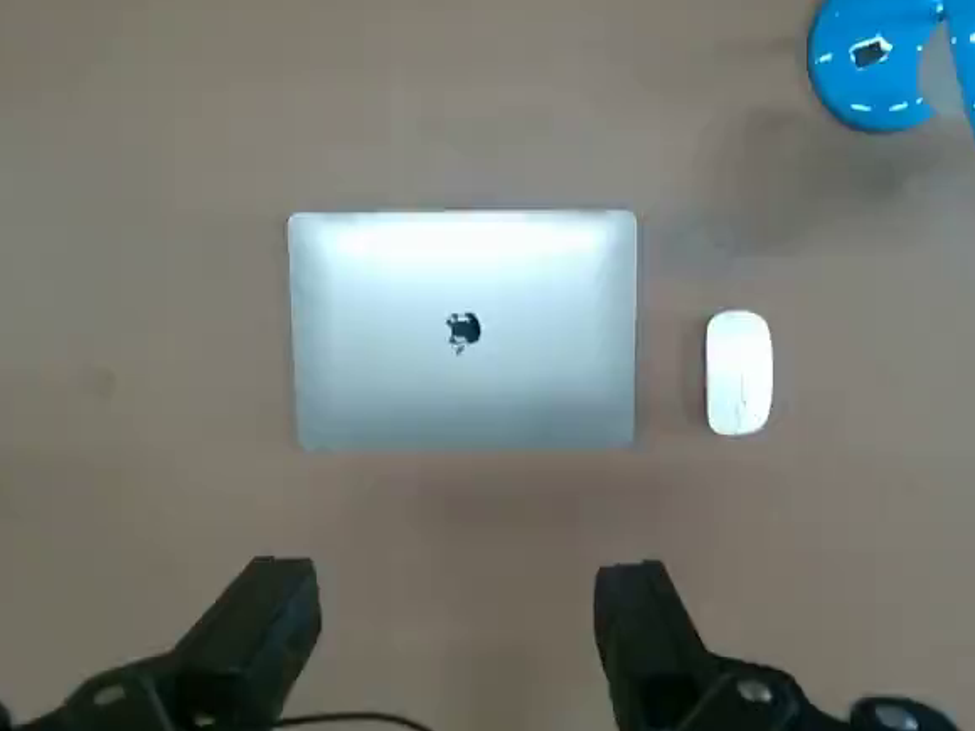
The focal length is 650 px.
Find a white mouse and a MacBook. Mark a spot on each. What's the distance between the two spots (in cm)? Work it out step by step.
White mouse: at (738, 374), depth: about 57.9 cm
MacBook: at (463, 332), depth: about 57.9 cm
Offset in the image plane: about 24.7 cm
Depth offset = 57.9 - 57.9 = 0.0 cm
Straight-line distance = sqrt(offset in the image plane^2 + depth offset^2) = sqrt(24.7^2 + 0.0^2) = 24.7 cm
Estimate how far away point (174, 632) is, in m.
0.618
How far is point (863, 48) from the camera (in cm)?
54.6
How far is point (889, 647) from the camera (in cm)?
63.1
